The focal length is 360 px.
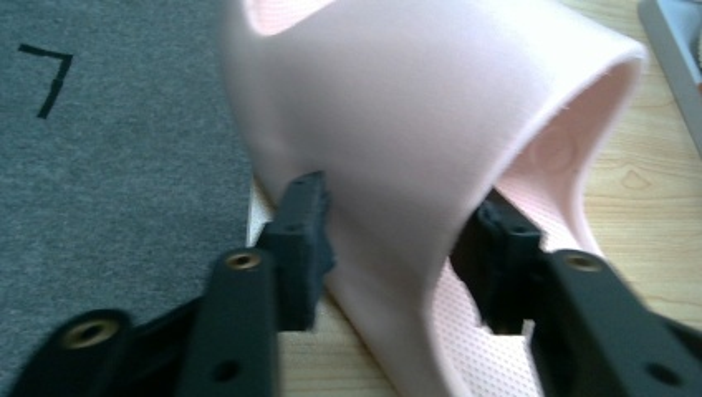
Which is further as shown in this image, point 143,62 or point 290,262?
point 143,62

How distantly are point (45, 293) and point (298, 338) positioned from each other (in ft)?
2.697

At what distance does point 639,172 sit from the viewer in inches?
7.83

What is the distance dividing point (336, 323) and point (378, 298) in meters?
0.022

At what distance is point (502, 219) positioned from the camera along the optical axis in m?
0.079

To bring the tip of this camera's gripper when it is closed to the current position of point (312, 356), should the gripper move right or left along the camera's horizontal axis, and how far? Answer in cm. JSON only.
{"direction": "left", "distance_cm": 2.3}

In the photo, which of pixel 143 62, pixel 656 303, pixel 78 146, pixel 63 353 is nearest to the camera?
pixel 63 353

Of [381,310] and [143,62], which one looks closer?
[381,310]

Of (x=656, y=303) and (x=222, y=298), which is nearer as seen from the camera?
(x=222, y=298)

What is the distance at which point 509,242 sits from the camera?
0.073 m

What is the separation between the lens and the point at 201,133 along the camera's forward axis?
2.875 feet

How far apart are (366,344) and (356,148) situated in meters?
0.070

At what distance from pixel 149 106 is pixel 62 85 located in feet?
0.627

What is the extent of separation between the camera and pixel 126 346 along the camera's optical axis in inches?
2.21

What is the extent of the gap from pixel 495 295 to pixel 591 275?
0.062 ft

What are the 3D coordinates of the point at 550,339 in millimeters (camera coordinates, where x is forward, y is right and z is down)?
(67, 38, 27)

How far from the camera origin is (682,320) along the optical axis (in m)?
0.174

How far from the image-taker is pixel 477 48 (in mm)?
102

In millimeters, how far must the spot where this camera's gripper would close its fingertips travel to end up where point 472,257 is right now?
33

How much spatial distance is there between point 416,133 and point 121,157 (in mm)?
889

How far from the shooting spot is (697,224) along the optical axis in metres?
0.199

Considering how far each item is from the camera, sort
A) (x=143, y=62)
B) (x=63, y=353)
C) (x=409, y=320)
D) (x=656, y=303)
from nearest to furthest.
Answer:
(x=63, y=353)
(x=409, y=320)
(x=656, y=303)
(x=143, y=62)

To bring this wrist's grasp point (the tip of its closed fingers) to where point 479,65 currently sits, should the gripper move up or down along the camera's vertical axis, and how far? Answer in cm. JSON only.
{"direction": "up", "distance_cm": 3.9}

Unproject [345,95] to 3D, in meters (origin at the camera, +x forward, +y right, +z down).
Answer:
(0.119, -0.002, -0.034)

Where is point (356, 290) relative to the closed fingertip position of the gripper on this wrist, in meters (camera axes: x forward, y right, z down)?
(0.008, -0.008, 0.029)

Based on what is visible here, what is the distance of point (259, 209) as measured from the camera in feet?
0.410

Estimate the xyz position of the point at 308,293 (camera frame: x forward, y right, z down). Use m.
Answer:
(0.077, -0.009, 0.020)
